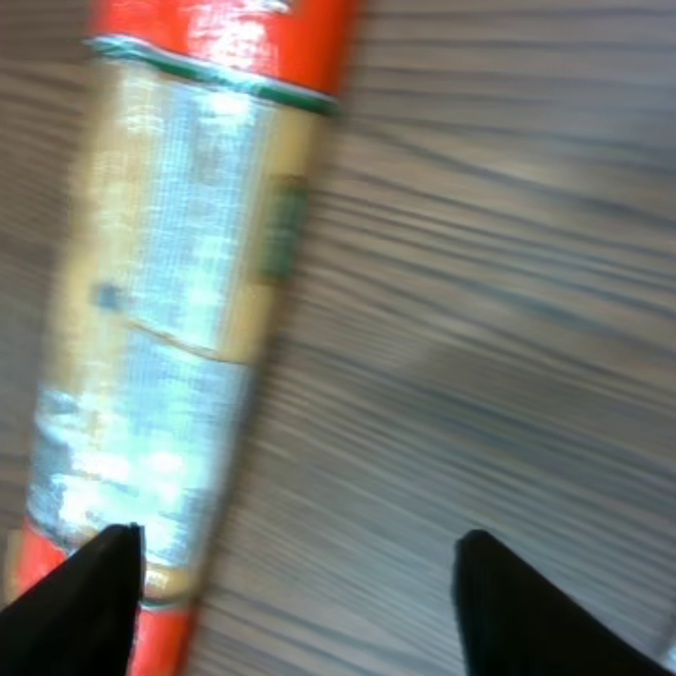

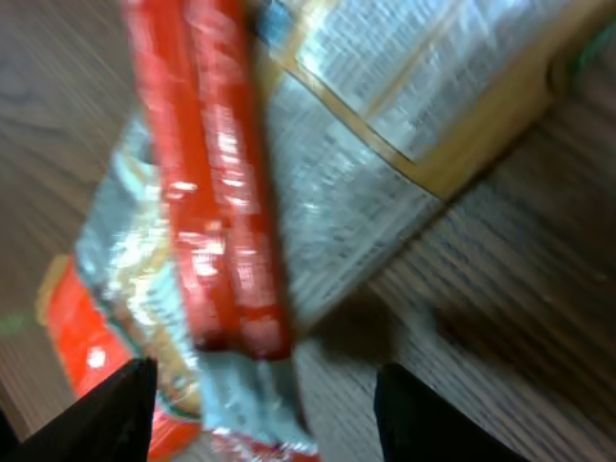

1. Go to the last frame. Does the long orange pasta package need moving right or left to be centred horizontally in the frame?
Right
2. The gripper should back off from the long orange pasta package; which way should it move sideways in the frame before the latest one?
Right
